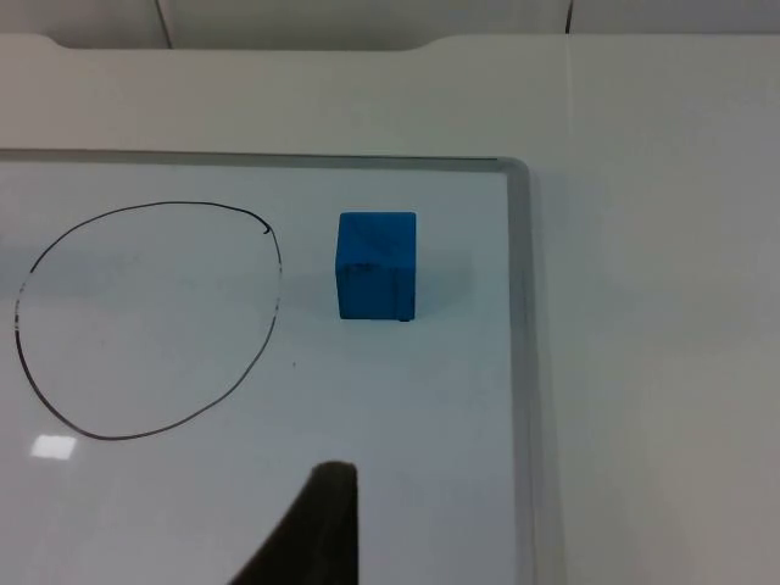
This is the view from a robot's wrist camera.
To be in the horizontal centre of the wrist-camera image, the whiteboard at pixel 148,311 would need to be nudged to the right.
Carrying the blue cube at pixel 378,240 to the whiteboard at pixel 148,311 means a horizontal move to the left in the frame.
